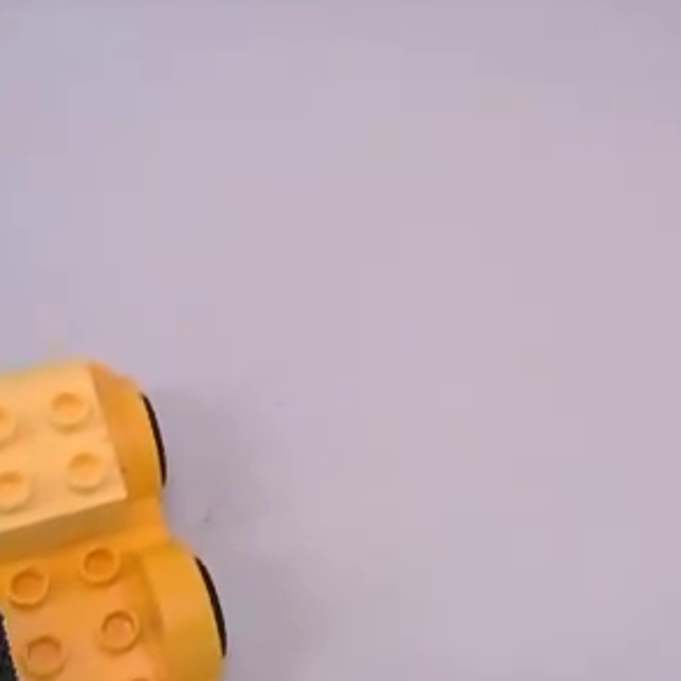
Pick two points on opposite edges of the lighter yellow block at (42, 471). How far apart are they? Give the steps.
Physical size ≈ 4.2 cm
Edges: (21, 374), (59, 548)
Size in the image = sqrt((59 - 21)^2 + (548 - 374)^2) = 178 px
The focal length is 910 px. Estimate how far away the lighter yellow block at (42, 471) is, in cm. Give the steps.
Depth = focal length * physical size / size in the image = 910 * 4.2 / 178 = 21.5 cm
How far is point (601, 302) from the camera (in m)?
0.348
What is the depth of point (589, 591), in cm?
27.6
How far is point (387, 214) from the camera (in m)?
0.337
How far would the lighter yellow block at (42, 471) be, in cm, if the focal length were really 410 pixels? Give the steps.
Depth = focal length * physical size / size in the image = 410 * 4.2 / 178 = 9.7 cm
